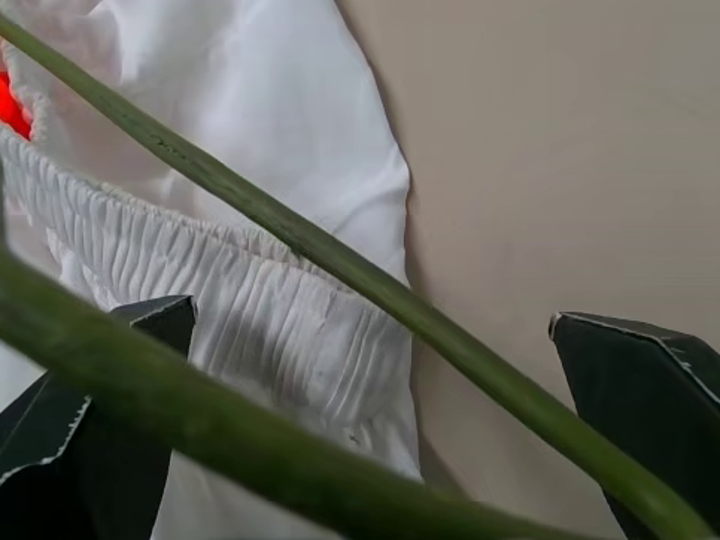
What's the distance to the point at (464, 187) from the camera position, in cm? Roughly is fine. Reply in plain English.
Looking through the camera, the point at (464, 187) is about 14 centimeters away.
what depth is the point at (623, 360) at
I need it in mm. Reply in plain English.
The point at (623, 360) sits 81 millimeters from the camera.
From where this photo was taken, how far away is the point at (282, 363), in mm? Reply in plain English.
The estimated depth of the point at (282, 363) from the camera is 102 millimeters.
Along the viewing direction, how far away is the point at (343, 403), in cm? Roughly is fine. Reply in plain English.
Seen from the camera, the point at (343, 403) lies at a depth of 10 centimeters.
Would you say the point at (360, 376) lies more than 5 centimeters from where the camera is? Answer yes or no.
Yes.
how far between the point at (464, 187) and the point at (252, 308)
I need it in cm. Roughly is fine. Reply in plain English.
A string stretched from the point at (464, 187) to the point at (252, 308) would measure 7 centimeters.
